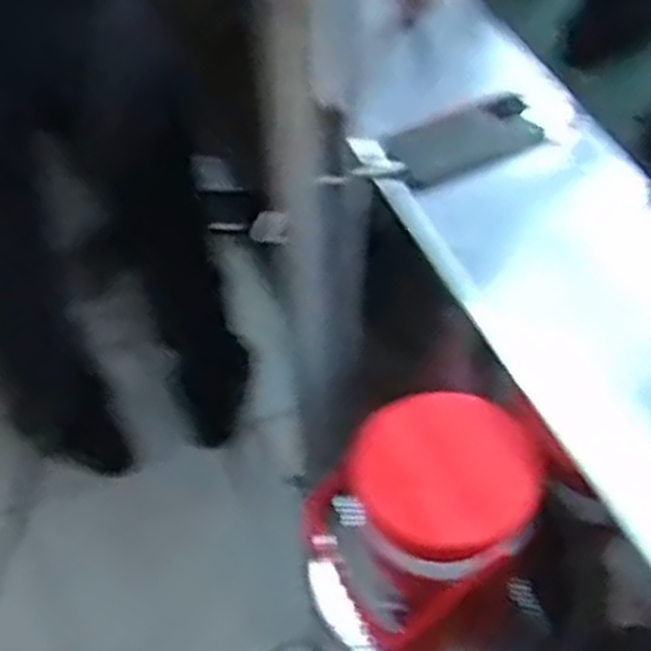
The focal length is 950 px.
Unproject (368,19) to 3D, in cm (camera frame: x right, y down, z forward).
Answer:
(5.3, -36.0, 113.8)

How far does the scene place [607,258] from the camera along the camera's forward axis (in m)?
0.936

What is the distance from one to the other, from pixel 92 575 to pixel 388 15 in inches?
40.03

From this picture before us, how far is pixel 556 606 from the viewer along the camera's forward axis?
0.900 metres

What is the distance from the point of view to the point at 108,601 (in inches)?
63.32

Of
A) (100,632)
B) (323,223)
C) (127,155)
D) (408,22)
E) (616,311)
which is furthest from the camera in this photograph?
(100,632)

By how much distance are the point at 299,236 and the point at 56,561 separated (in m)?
1.008

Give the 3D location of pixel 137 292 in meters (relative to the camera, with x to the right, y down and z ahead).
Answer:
(-0.290, -0.051, 1.538)

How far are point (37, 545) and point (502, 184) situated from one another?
1.023 meters

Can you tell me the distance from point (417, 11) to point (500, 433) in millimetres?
588

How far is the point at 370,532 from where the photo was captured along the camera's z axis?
74.1 centimetres

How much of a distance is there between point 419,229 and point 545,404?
0.232m

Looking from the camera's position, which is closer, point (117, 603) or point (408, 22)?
point (408, 22)

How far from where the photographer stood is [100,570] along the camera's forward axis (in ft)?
5.285

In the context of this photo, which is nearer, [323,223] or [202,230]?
[323,223]

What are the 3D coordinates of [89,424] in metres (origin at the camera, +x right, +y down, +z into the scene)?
(-0.385, 0.164, 1.618)

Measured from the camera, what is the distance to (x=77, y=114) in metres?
1.377

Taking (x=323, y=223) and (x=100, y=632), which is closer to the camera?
(x=323, y=223)

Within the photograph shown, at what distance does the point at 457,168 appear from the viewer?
974 mm

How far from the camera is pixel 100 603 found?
160.4 centimetres

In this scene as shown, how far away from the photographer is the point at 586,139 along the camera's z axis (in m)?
0.928

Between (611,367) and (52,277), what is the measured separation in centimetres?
89.9

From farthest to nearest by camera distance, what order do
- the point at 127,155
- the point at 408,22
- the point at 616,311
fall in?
1. the point at 127,155
2. the point at 408,22
3. the point at 616,311
